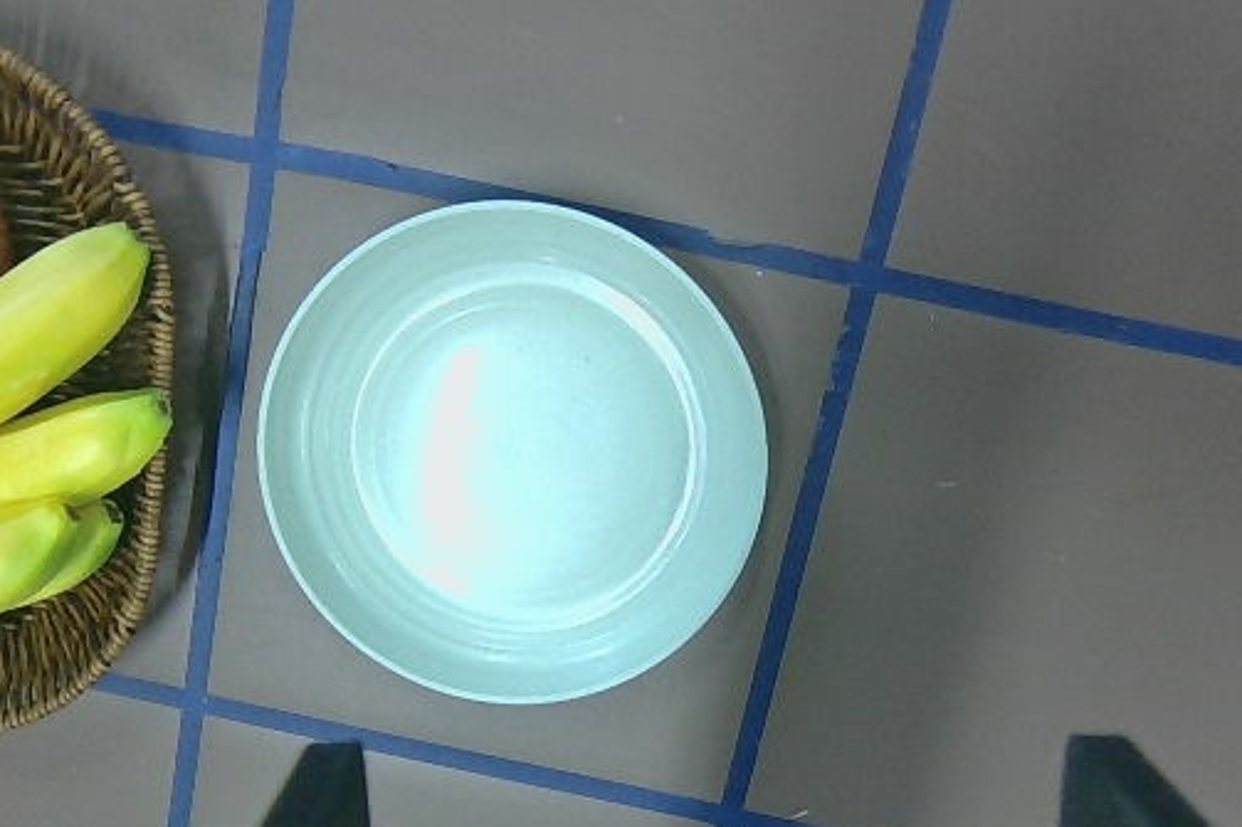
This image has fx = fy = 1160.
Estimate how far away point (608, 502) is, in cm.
46.3
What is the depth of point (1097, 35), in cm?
42.1
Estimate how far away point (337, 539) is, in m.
0.464
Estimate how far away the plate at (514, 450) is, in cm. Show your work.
Physical size ≈ 19.6 cm
Opposite edges: (330, 271), (692, 632)
Size in the image = sqrt((692 - 330)^2 + (632 - 271)^2) = 511 px
Depth = focal length * physical size / size in the image = 1160 * 19.6 / 511 = 44.5 cm
